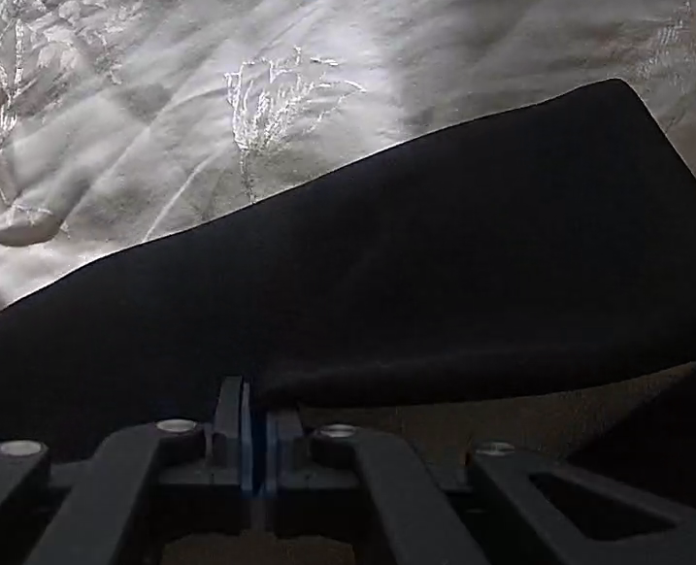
<question>From this vantage point, how far off is the spot at pixel <352, 113>? Measure in millimetres. Reply in plain English.</question>
<answer>The depth is 221 millimetres.</answer>
<question>What's the distance to the spot at pixel <326, 39> from the camera position? Measure in millimetres. Reply in plain English.</question>
<answer>About 233 millimetres.</answer>
<question>how much behind the spot at pixel <692, 76> is the spot at pixel <79, 73>
Measure in millimetres. Reply in plain English.</question>
<answer>By about 56 millimetres.</answer>
<question>Please tell me the depth of the spot at pixel <21, 8> as seen from the camera. Measure in millimetres. Reply in plain English.</question>
<answer>Its depth is about 271 millimetres.</answer>
<question>what is distance of the spot at pixel <427, 544> to the camera
Measure in millimetres. Reply in plain English.</question>
<answer>It's 70 millimetres away.</answer>
